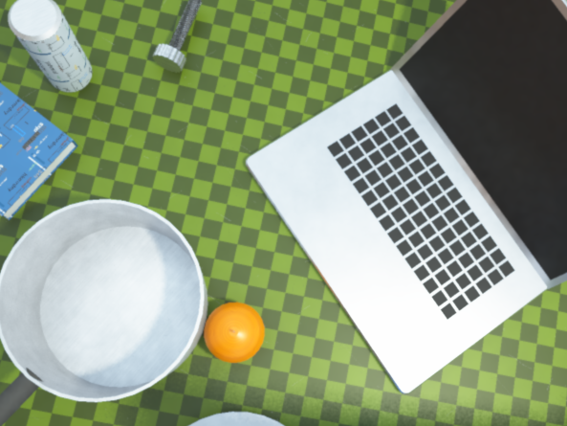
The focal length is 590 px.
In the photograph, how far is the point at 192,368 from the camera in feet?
2.277

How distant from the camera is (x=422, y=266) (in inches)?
28.52

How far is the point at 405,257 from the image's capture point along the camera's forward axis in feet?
2.380

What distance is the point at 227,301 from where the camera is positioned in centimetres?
71.3

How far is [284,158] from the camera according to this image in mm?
744

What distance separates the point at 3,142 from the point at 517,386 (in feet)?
2.255

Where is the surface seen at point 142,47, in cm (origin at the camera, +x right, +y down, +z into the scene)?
(-17.9, -21.1, 77.7)

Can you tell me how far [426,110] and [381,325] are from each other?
283 mm

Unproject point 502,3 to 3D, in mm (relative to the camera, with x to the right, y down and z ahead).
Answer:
(243, -232, 652)

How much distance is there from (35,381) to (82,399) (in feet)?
0.156

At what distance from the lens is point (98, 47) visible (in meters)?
0.773

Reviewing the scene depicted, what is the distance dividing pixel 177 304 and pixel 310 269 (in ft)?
0.543

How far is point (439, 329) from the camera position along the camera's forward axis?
71.0 cm

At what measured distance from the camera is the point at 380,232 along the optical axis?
73.2 centimetres
